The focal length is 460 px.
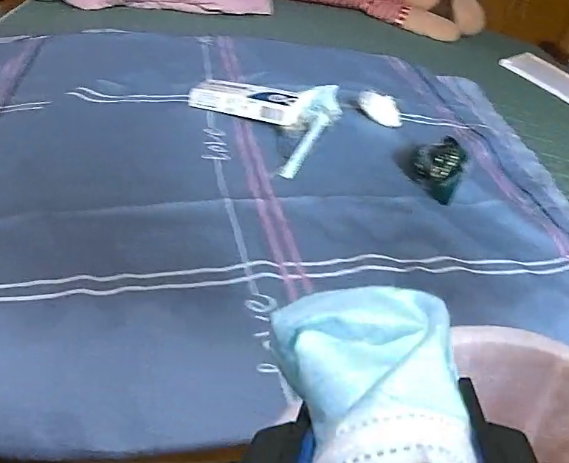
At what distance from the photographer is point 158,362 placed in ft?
0.937

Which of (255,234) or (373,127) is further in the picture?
(373,127)

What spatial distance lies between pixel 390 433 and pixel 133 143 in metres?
0.452

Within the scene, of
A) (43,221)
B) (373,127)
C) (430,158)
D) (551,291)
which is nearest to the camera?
(43,221)

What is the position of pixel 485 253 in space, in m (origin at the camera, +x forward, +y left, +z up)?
(0.431, -0.204, -0.020)

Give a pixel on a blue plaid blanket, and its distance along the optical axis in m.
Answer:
(60, 218), 0.366 m

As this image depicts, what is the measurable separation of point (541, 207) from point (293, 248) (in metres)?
0.357

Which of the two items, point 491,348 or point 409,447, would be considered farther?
point 491,348

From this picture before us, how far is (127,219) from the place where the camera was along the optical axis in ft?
1.237

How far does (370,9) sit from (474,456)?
1.253 meters

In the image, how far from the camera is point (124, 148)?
1.497ft

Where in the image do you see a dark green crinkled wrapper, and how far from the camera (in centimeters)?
[440, 164], 47.8 centimeters

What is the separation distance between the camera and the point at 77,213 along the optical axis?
372mm

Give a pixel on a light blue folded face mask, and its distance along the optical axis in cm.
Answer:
[376, 388], 8.6 cm

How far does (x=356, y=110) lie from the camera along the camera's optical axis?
619 millimetres

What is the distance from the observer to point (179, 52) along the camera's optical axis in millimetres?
685

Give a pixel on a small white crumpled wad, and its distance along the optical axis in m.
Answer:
(378, 108), 0.584 m

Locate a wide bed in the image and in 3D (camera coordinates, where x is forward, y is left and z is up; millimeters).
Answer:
(562, 159), at (690, -483, 142)

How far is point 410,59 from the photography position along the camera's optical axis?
89.5 cm

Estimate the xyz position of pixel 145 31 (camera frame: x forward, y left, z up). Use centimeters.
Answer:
(74.9, 26.9, 36.3)

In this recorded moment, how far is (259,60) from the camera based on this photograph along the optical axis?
70.4 centimetres

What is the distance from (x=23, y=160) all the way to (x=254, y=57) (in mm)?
419

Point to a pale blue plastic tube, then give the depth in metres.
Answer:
[310,136], 0.479 metres
